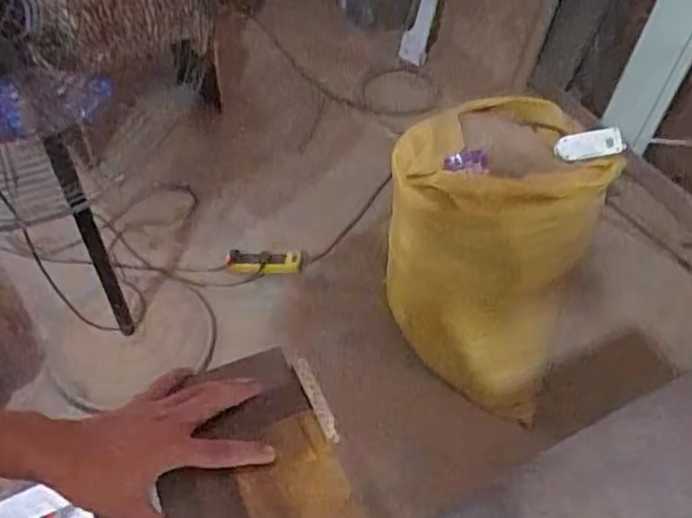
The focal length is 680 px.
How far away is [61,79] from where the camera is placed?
1060 mm

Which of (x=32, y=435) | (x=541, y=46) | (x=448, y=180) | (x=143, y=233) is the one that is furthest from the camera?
(x=541, y=46)

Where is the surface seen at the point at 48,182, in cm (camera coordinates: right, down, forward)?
(-49.3, -12.7, 112.7)

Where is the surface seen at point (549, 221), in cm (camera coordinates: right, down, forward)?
(39.1, -7.3, 130.6)

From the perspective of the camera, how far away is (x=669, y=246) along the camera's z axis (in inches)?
75.74

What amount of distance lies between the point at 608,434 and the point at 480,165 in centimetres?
77.5

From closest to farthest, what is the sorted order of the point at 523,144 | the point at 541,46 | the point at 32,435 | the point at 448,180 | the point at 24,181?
the point at 32,435
the point at 24,181
the point at 448,180
the point at 523,144
the point at 541,46

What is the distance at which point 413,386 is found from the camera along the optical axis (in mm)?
1708

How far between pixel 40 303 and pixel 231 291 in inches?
19.03

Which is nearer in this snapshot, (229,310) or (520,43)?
(229,310)

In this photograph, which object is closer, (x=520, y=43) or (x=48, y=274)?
(x=48, y=274)

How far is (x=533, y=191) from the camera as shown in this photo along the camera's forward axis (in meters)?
1.231

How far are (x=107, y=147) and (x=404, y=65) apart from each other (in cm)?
166.4

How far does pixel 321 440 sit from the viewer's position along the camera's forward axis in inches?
21.85

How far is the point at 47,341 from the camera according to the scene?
1.619 metres

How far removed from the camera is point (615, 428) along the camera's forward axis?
59.8cm

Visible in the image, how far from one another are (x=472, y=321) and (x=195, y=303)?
2.238ft

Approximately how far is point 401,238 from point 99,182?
590mm

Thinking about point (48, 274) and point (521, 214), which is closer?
point (521, 214)

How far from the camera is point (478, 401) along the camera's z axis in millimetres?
1623

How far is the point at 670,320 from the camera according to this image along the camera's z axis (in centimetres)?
192.8

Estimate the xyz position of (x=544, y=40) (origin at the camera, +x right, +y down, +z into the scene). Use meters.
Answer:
(0.695, -0.764, 2.376)

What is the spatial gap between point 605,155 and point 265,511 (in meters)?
1.054
